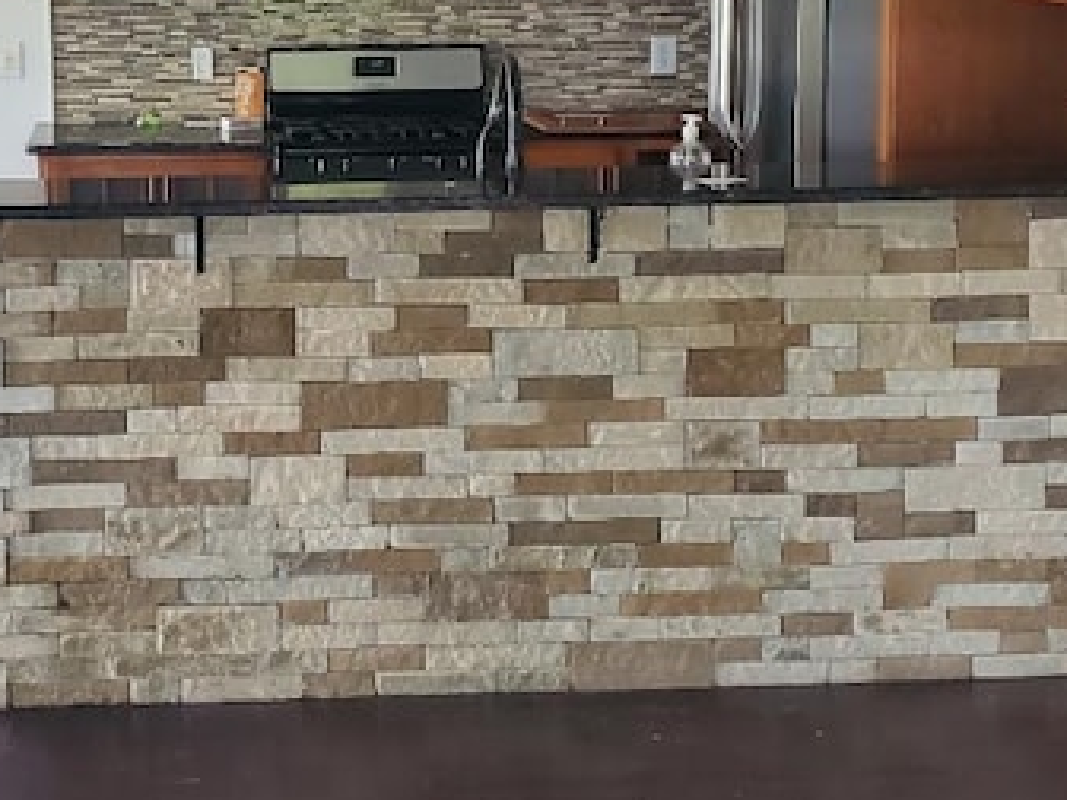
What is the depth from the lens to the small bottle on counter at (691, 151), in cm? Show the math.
Edge pixels: (683, 115), (703, 185)
Real span across the line of sight ≈ 16.3 cm
Apparent span = √((703 − 683)² + (185 − 115)²) = 73 px
Focal length ≈ 1940 px
Distance from the camera = focal length × real span ÷ apparent span = 1940 × 16.3 ÷ 73 = 433.2 cm
